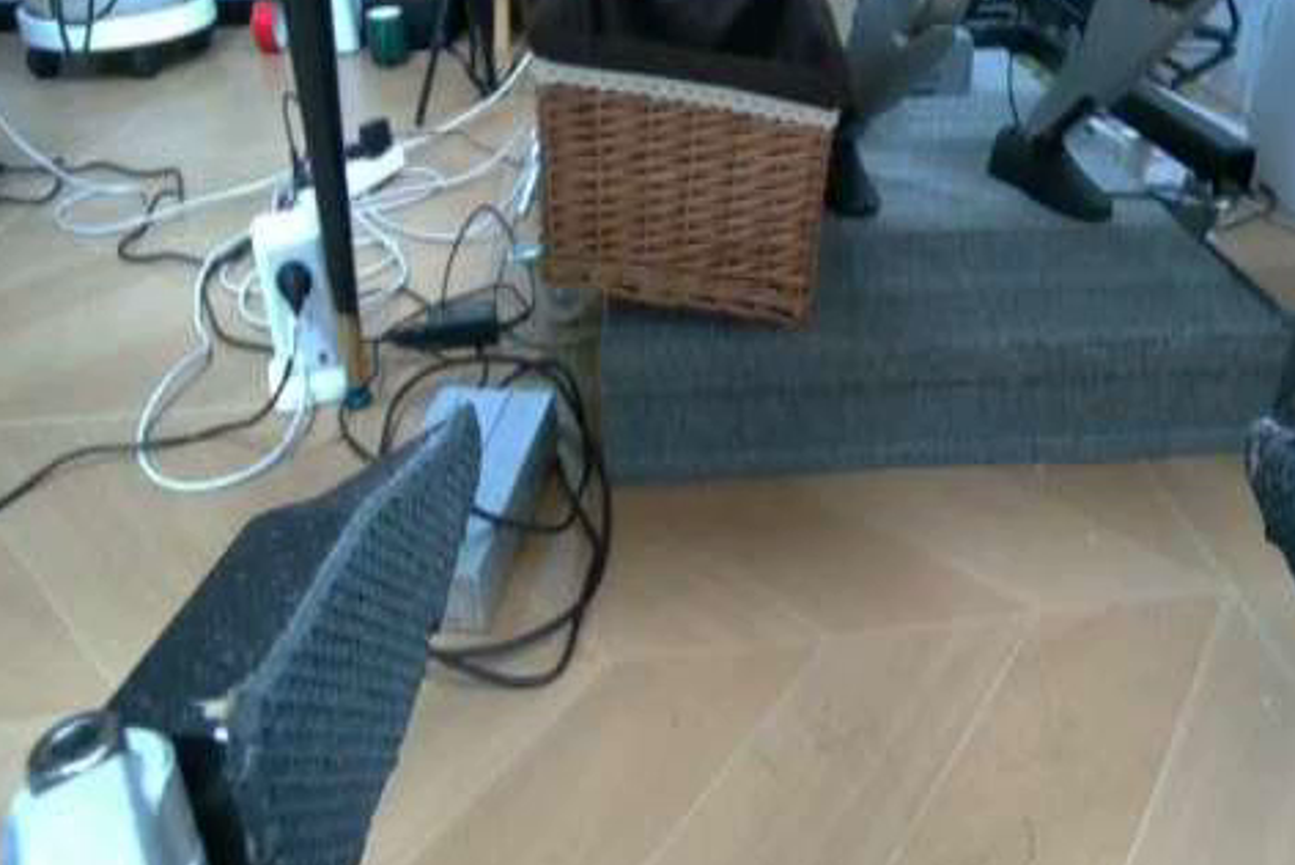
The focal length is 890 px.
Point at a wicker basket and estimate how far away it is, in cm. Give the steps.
Pixel: (681, 185)
Opposite edges: (547, 173), (821, 215)
Span in pixels = √((821 − 547)² + (215 − 173)²) = 277 px
Physical span ≈ 28.5 cm
Depth = focal length × physical span / span in pixels = 890 × 28.5 / 277 = 91.6 cm
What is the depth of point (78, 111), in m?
1.85
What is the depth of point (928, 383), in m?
0.97
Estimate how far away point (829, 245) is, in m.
1.14
